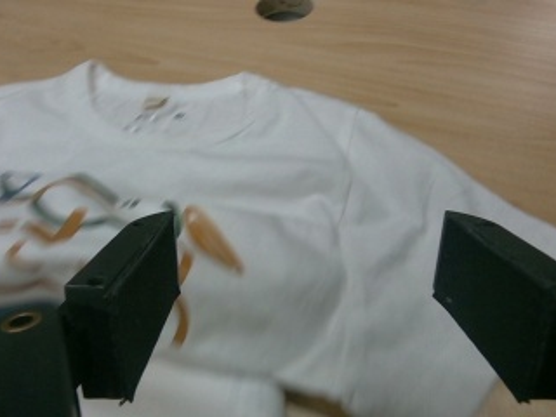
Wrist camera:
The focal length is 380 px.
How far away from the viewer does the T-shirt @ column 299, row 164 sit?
Approx. 22 centimeters.
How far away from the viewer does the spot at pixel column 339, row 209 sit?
Approx. 20 centimeters.
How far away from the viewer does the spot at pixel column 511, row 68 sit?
Approx. 26 centimeters.
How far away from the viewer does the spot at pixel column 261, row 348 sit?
Approx. 16 centimeters.
